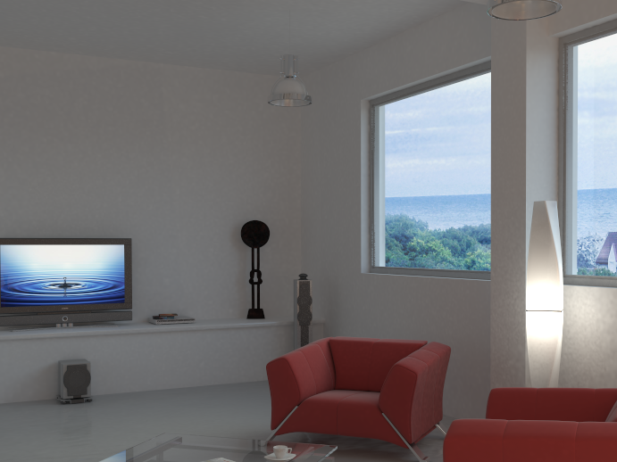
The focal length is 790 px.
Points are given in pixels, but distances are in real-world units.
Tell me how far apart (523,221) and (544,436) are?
8.42ft

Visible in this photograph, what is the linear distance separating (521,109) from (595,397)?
7.71 ft

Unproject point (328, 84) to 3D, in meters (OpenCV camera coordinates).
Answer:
(0.22, -1.64, 8.95)

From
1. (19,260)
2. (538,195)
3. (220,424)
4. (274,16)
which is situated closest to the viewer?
(538,195)

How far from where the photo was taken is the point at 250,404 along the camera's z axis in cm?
739

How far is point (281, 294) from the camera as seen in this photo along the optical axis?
9.46 meters

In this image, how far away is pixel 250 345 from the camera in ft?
28.4

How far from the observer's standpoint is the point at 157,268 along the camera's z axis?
29.0ft

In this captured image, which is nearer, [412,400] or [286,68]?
[412,400]

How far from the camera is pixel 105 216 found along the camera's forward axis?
8.61 metres

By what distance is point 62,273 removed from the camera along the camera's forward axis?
8.18 m

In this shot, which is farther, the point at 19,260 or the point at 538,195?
the point at 19,260

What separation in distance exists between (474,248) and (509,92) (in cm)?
147

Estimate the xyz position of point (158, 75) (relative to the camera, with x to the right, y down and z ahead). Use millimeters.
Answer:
(-1646, -1711, 8891)

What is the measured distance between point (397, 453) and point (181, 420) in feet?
6.81

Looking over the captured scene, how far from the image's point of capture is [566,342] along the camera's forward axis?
550 cm

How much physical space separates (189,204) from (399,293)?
9.19ft

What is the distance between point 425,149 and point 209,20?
227 centimetres

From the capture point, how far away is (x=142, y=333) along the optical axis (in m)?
8.15

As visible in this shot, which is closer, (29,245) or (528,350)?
(528,350)

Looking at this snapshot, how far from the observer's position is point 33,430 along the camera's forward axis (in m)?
6.44

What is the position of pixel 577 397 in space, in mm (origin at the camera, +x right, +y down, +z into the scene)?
(1440, 892, 4147)

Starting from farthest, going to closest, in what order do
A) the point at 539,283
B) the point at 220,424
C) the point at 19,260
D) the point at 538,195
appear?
the point at 19,260, the point at 220,424, the point at 538,195, the point at 539,283
